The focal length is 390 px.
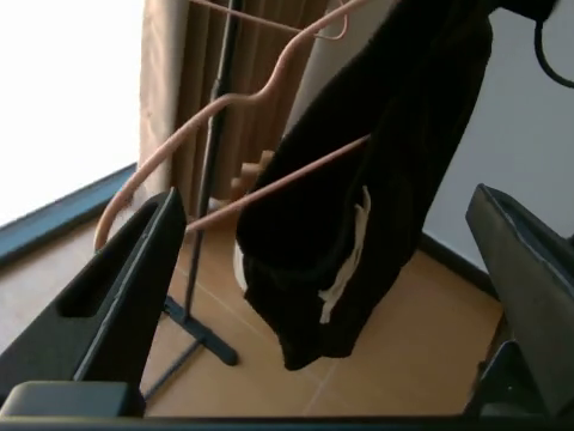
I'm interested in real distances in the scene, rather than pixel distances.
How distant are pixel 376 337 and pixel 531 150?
2.908 ft

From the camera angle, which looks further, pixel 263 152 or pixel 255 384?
pixel 263 152

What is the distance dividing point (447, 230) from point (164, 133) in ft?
4.15

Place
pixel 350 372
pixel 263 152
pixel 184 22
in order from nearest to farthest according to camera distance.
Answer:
pixel 184 22 < pixel 350 372 < pixel 263 152

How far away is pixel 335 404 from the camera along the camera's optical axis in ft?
3.88

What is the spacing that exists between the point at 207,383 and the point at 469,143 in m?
1.27

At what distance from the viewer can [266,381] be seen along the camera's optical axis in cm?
115.8

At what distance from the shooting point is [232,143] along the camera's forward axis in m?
1.40

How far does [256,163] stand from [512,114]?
3.458 ft

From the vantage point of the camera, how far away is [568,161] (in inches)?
52.20

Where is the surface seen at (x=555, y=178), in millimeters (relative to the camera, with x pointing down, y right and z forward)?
(-134, 979, 1377)

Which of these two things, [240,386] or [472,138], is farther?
[472,138]

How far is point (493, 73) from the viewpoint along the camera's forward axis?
133.1cm

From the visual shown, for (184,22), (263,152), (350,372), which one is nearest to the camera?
(184,22)

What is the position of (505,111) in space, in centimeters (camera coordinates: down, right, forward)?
(-37.6, 78.8, 137.2)

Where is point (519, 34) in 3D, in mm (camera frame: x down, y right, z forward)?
(-597, 763, 1240)

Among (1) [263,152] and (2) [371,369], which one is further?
(1) [263,152]

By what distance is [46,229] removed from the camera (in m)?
1.31

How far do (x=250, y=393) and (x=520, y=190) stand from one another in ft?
4.04

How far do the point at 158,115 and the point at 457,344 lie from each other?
1.33m

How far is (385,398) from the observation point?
124.3cm

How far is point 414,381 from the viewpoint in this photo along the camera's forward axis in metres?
1.31

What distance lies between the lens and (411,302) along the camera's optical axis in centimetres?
154.9
